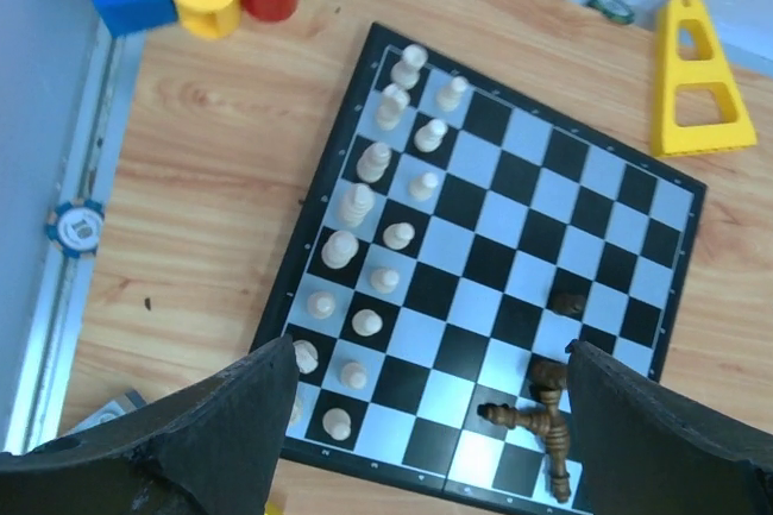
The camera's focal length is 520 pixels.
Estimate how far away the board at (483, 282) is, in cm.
35.7
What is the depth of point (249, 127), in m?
0.327
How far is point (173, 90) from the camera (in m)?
0.315
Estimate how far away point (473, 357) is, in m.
0.342
